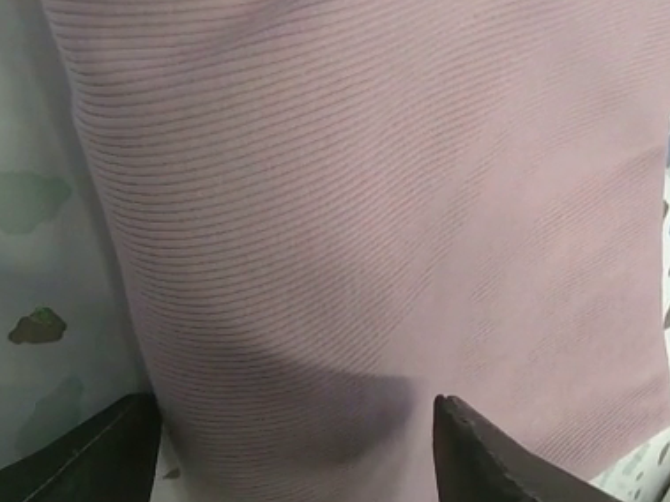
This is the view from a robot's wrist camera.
> Can you tell me whether the spot at [490, 379] or the spot at [605, 501] is closer to the camera?
the spot at [605, 501]
> How far is the spot at [122, 101] from me, looking through this camera? In inches, please.
3.9 in from the camera.
> Report the depth value at the spot at [227, 423]. In inches, please.
The camera is 5.2 in from the spot at [227, 423].
> The spot at [483, 402] vs the spot at [147, 267]: is the first one nearer the camera? Reply YES or NO.
NO.
> Based on this photo, what's the distance between the spot at [147, 267] and the spot at [483, 402]? In inches, please.
About 4.9 in apart.
